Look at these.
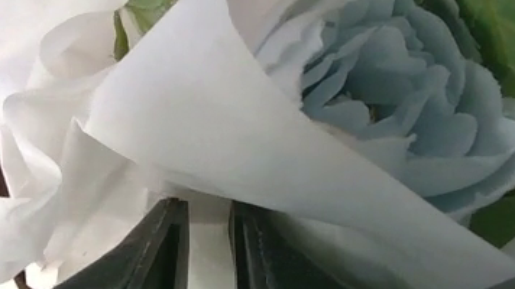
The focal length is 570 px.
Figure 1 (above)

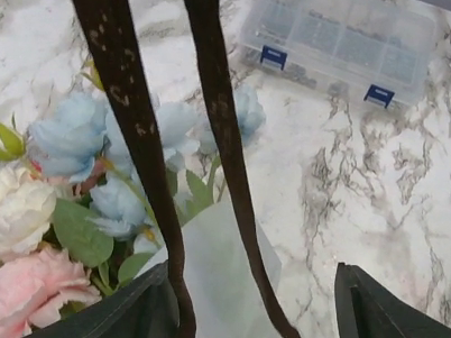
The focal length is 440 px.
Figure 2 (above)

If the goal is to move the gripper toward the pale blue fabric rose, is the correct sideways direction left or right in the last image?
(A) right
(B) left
(B) left
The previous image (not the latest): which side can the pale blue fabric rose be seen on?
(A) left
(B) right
(B) right
